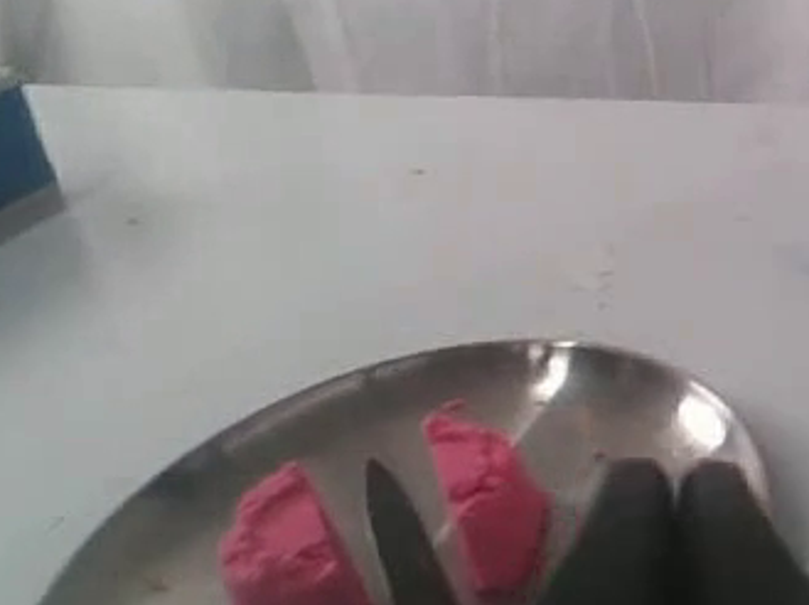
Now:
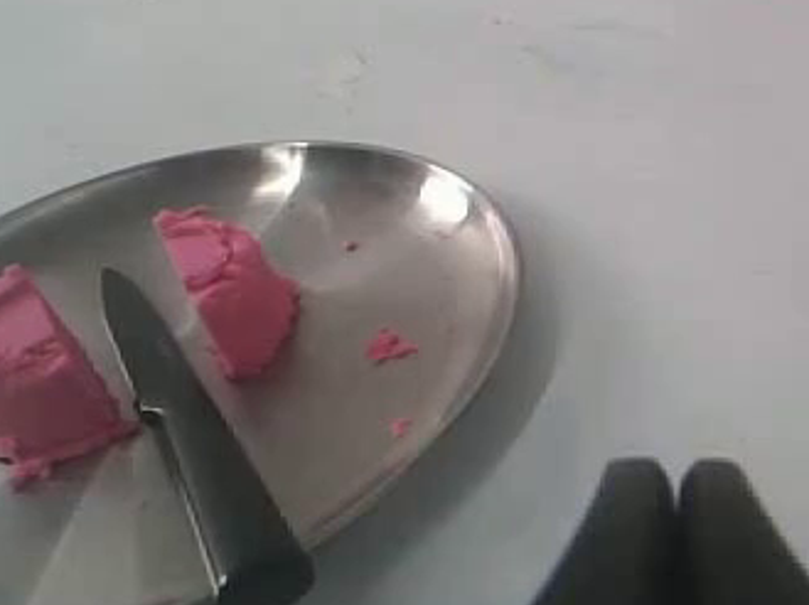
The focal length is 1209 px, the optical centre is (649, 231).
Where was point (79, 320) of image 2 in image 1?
[346, 521]
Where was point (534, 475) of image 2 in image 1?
out of view
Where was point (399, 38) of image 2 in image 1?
[649, 228]
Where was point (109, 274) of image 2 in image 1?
[374, 467]
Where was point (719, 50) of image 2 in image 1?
out of view
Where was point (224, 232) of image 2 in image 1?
[486, 439]
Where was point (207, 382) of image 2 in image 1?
[460, 599]
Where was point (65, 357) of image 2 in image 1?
[333, 563]
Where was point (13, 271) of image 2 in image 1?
[292, 468]
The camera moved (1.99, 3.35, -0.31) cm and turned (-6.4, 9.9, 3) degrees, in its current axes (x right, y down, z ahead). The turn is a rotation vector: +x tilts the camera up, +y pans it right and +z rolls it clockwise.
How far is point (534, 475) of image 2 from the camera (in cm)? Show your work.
Same point in image 1: out of view, so can't triangulate
Depth by eye ≈ 37.7 cm
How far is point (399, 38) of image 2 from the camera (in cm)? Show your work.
Same point in image 1: (649, 228)
Lens distortion: small
With the camera's turn undone = (649, 228) rotated by (6.4, -9.9, -3) degrees = (433, 97)
Parallax in y = 97 - 38 = 59 px
Pixels from centre = 97 - 231 = -134 px
Depth = (focal length * move down - pixels from centre * move ahead) / parallax = (1209 * 3.35 - (-134) * (-0.31)) / 59 = (4050.15 - 41.54) / 59 = 4008.61 / 59 = 67.9 cm
